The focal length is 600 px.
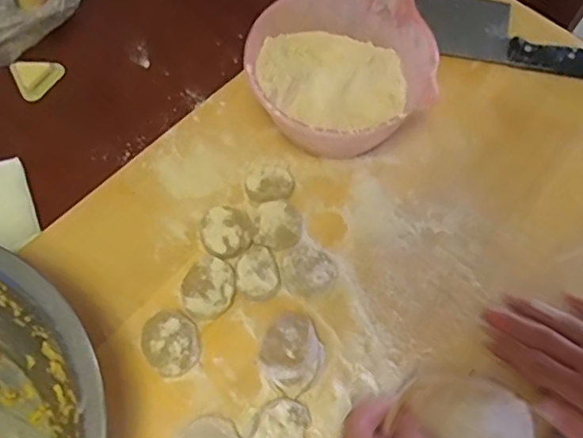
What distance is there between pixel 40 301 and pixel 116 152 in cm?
23.0

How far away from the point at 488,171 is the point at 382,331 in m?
0.18

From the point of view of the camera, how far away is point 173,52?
0.64 meters

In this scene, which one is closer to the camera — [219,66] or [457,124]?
[457,124]

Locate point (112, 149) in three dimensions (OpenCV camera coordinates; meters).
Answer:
(-0.178, -0.069, 0.592)

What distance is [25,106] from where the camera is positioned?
0.61 metres

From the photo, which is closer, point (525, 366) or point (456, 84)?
point (525, 366)

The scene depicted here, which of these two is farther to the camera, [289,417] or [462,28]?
[462,28]

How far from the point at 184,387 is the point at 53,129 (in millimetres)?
310

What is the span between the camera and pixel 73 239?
0.51 metres

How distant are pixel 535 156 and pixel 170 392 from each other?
375 mm

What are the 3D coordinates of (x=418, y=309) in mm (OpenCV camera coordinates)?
(102, 73, 478)

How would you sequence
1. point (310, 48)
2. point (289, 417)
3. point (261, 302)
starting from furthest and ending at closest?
point (310, 48)
point (261, 302)
point (289, 417)

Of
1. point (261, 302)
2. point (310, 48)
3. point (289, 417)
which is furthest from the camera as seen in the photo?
point (310, 48)

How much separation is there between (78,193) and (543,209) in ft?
1.40

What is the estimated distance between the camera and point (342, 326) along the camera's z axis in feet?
1.54

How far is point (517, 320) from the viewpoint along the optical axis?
449 millimetres

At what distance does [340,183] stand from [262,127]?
8.8cm

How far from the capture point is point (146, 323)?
1.543ft

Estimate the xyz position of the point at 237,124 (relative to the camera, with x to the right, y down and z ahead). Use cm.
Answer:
(-5.0, -8.7, 54.9)

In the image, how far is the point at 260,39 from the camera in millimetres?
504

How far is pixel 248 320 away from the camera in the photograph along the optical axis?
47.4cm

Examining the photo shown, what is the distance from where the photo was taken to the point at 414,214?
0.51 meters
